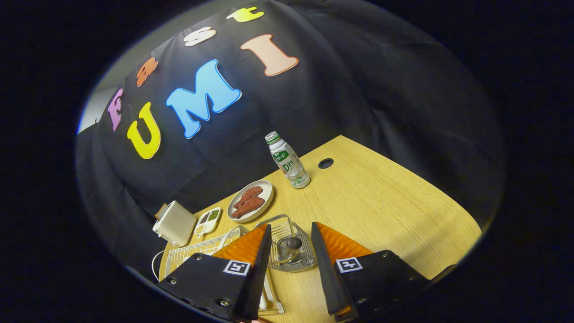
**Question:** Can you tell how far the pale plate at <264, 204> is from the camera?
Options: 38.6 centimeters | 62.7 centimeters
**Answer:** 38.6 centimeters

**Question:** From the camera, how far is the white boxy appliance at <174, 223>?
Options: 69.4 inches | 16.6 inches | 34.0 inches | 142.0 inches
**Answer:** 16.6 inches

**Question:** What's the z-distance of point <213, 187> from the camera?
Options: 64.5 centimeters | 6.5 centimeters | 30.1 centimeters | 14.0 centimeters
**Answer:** 64.5 centimeters

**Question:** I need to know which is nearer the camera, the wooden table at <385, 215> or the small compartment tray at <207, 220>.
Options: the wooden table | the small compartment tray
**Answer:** the wooden table

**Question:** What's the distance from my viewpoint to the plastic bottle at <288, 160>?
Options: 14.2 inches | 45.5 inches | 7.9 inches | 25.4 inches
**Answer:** 14.2 inches

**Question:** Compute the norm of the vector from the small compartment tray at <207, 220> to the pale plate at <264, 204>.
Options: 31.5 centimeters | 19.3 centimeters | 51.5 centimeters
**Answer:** 31.5 centimeters

